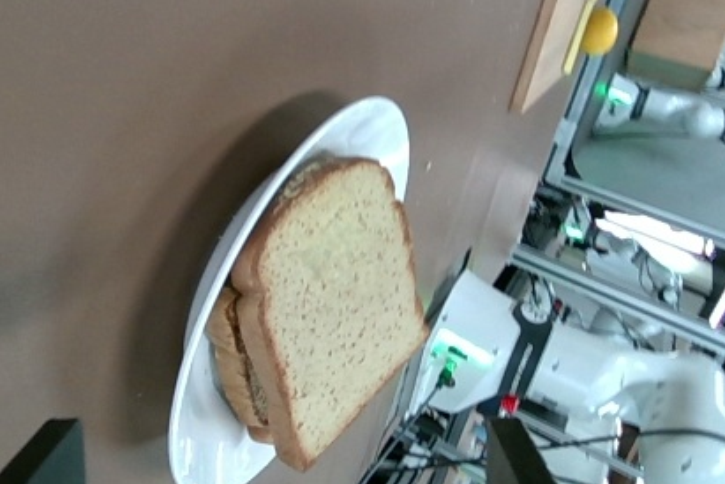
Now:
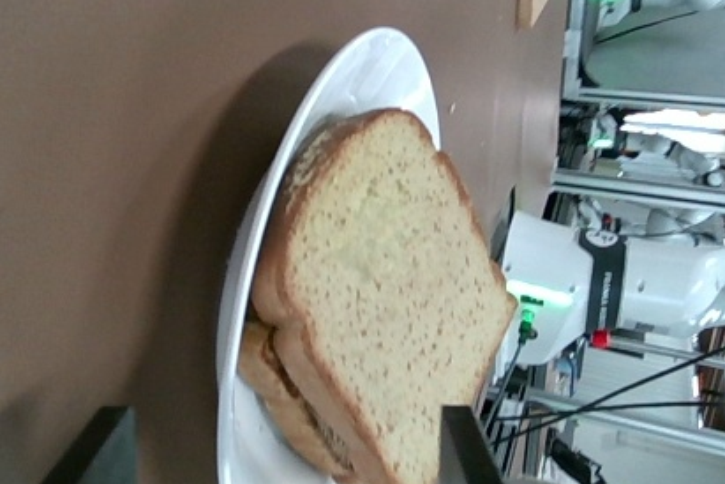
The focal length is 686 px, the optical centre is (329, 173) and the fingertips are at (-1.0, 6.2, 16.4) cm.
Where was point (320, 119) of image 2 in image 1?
[317, 152]
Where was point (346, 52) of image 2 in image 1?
[350, 108]
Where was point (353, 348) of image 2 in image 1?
[293, 326]
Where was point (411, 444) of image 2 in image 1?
[316, 413]
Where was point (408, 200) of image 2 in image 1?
[363, 230]
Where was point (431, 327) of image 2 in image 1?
[355, 330]
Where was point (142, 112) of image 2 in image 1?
[197, 115]
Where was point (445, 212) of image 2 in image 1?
[389, 247]
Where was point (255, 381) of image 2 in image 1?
[214, 331]
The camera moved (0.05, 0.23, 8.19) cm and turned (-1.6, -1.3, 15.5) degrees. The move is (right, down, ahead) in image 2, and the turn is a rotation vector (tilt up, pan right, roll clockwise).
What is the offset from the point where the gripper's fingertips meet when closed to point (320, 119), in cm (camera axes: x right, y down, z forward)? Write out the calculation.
In image 1: (317, 152)
Lens distortion: small, but the shift is too small to rely on once the turn is undone
Estimated depth ~ 25.7 cm
Right of the camera = (x - centre x) * depth / focal length = (320 - 329) * 25.7 / 686 = -0.3 cm
Down from the camera = (y - centre y) * depth / focal length = (119 - 173) * 25.7 / 686 = -2.0 cm
Offset = (right, down, depth) - fingertips = (-0.3, -2.0, 25.7) - (-1.0, 6.2, 16.4) = (0.7, -8.2, 9.3) cm
Between the fingers? no
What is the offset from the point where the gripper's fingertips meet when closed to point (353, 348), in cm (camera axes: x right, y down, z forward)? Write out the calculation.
In image 1: (293, 326)
Lens distortion: small
With the camera's turn undone = (293, 326) rotated by (1.6, 1.3, -15.5) degrees = (348, 308)
Disparity in y = 308 - 348 = -40 px
Pixels from centre = 308 - 173 = 135 px
Depth = (focal length * move down - pixels from centre * move ahead) / disparity = (686 * 0.23 - 135 * 8.19) / (-40) = (157.78 - 1105.65) / (-40) = -947.87 / (-40) = 23.7 cm
Right of the camera = (x - centre x) * depth / focal length = (353 - 329) * 23.7 / 686 = 0.8 cm
Down from the camera = (y - centre y) * depth / focal length = (348 - 173) * 23.7 / 686 = 6.0 cm
Offset = (right, down, depth) - fingertips = (0.8, 6.0, 23.7) - (-1.0, 6.2, 16.4) = (1.8, -0.2, 7.3) cm
Between the fingers? no
